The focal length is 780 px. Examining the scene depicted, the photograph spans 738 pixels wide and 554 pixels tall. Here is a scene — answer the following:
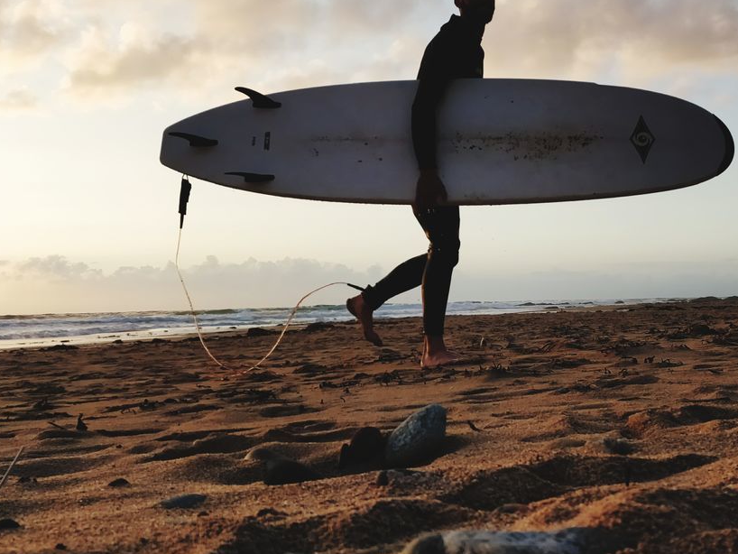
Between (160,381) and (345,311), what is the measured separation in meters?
18.4

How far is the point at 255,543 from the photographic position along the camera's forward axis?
5.17 feet

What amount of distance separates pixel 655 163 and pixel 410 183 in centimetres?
169

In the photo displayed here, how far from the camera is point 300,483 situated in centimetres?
219

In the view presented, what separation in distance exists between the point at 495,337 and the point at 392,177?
3624mm

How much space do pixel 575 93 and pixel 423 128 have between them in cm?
129

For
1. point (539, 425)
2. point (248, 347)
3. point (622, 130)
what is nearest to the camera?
point (539, 425)

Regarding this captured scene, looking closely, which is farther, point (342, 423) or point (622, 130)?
point (622, 130)

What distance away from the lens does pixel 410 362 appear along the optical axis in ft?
18.5

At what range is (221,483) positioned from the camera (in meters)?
2.38

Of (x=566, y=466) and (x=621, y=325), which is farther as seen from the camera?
(x=621, y=325)

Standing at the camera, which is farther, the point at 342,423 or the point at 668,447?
the point at 342,423

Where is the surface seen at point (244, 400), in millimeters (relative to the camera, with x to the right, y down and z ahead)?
(-654, 648, 4279)

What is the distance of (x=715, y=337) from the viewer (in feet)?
20.0

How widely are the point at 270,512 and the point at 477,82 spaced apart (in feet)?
13.4

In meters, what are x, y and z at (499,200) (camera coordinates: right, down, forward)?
(0.86, -0.50, 5.07)

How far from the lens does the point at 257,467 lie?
250 cm

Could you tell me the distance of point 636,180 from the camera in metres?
5.15

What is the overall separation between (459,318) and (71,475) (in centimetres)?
1293

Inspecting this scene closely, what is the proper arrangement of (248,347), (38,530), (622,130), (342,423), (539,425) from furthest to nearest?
(248,347), (622,130), (342,423), (539,425), (38,530)

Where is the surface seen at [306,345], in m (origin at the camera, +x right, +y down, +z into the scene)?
(-0.68, 0.74, 8.77)

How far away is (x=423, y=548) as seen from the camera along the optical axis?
1317 millimetres

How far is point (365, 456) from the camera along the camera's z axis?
2398 mm
